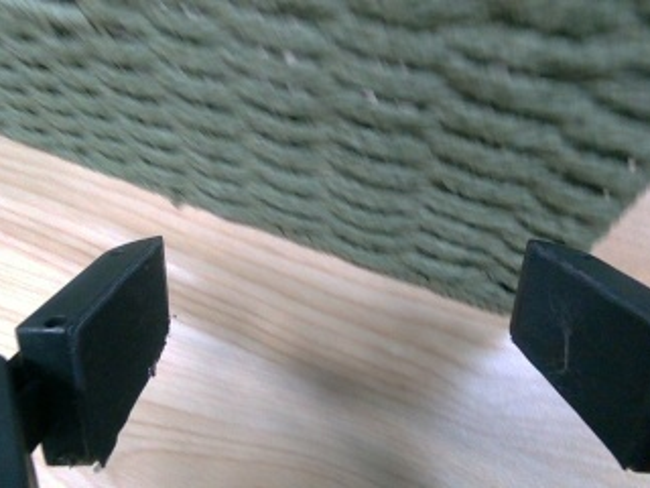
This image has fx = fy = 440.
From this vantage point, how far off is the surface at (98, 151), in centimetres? 17.0 cm.
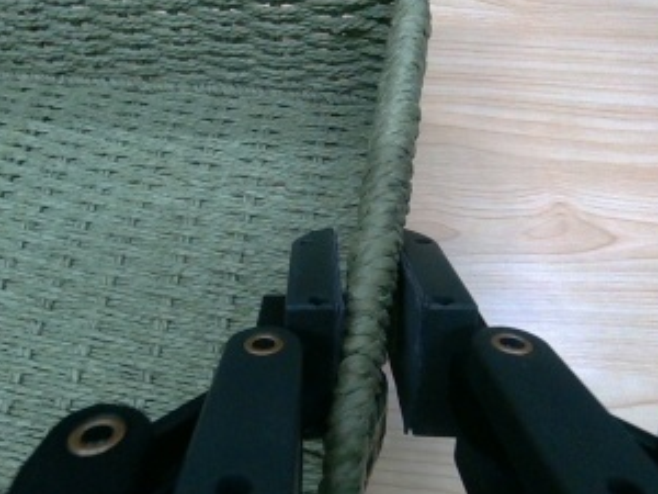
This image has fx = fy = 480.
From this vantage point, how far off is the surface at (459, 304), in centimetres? 7.7 cm.
